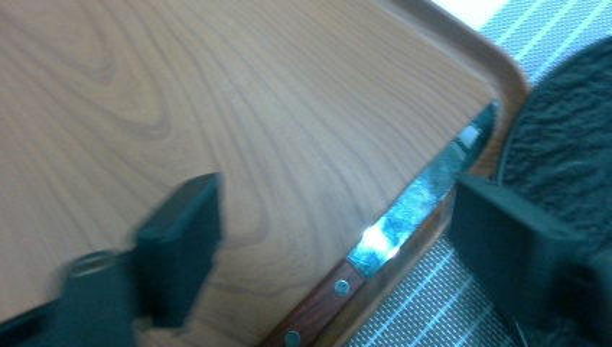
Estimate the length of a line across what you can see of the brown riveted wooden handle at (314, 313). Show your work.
Real size ≈ 1.4 cm
Opposite edges: (301, 300), (327, 326)
Apparent size = sqrt((327 - 301)^2 + (326 - 300)^2) = 37 px
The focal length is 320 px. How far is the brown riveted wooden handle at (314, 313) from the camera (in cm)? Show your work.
Distance from the camera = focal length * real size / apparent size = 320 * 1.4 / 37 = 12.1 cm
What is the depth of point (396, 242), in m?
0.138
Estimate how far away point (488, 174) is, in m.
0.144
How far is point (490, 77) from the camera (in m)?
0.157
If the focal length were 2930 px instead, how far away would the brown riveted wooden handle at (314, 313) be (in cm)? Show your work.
Distance from the camera = focal length * real size / apparent size = 2930 * 1.4 / 37 = 110.9 cm
